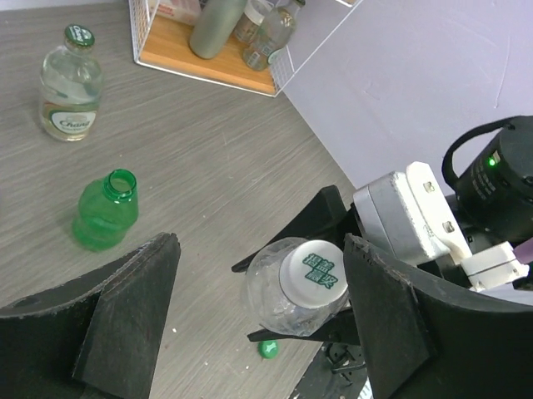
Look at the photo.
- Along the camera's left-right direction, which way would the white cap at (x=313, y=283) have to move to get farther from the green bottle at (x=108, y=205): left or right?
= right
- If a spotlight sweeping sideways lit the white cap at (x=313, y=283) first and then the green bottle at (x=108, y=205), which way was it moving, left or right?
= left
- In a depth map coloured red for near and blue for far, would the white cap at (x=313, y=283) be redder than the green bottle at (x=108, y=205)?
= yes
